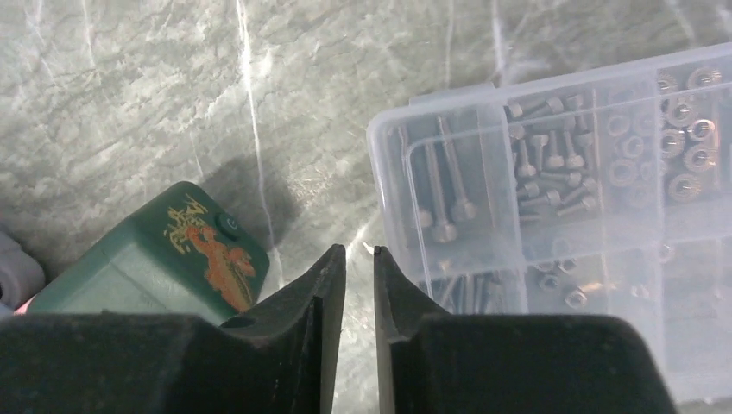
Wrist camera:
1. Checking: how far is the surface at [252, 92] from my camera right now? Tell me briefly.
Estimated at 179mm.
2. In this picture, how far from the camera is the surface at [708, 354]? Tell me briefly.
About 191mm from the camera.
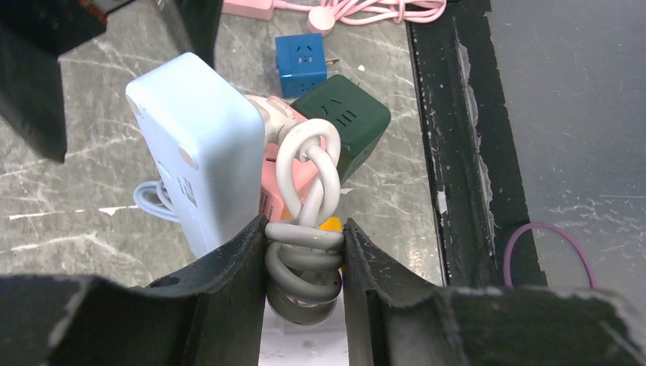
3. Checking: how far is the surface at [334, 184] from my camera right now? Tell me briefly.
Estimated at 131mm.
4. In this picture, how far from the camera is the surface at [370, 52]? Tell me briefly.
About 472mm from the camera.
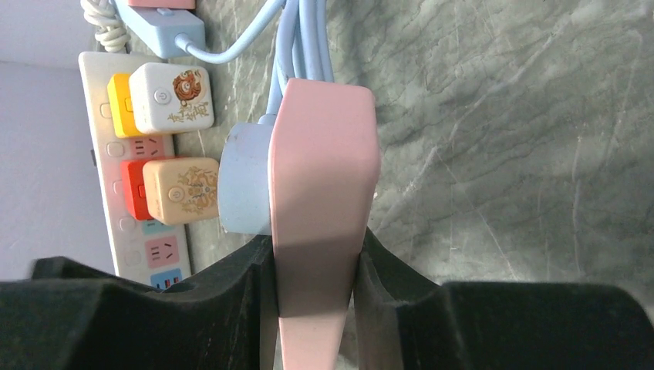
5. Checking: how far is the surface at [48, 72] from my camera right now? Tell me briefly.
Estimated at 723mm.
6. In this picture, how far from the camera is the surface at [578, 40]? Tell me briefly.
About 113mm from the camera.
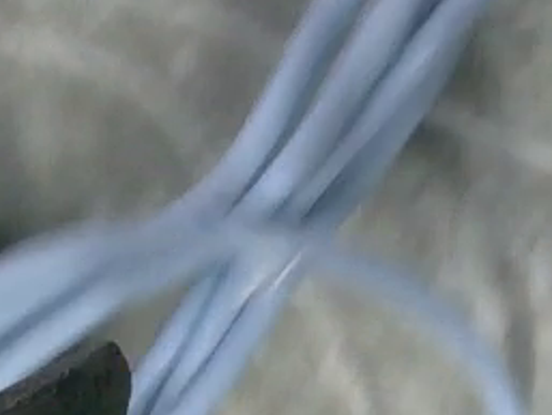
7. Checking: how far is the surface at [501, 72] from my camera right now? Tell me briefly.
Estimated at 219mm.
8. In this picture, how far from the camera is the surface at [394, 233]? Tell me briefly.
About 236mm from the camera.
